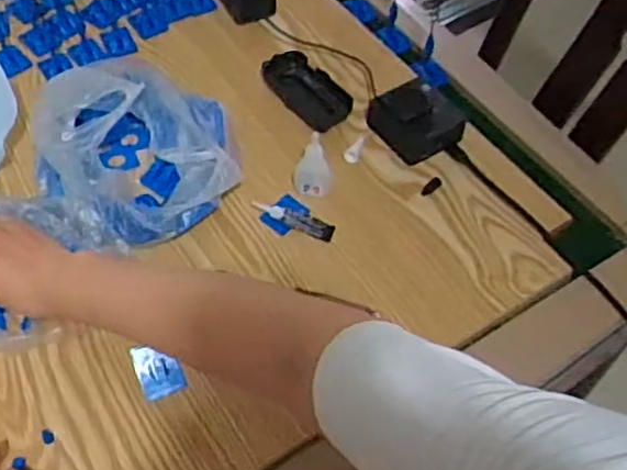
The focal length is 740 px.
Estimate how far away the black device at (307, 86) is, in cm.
79.9
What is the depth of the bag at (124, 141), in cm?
71.7
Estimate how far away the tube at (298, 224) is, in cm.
70.4
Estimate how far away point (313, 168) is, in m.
0.691
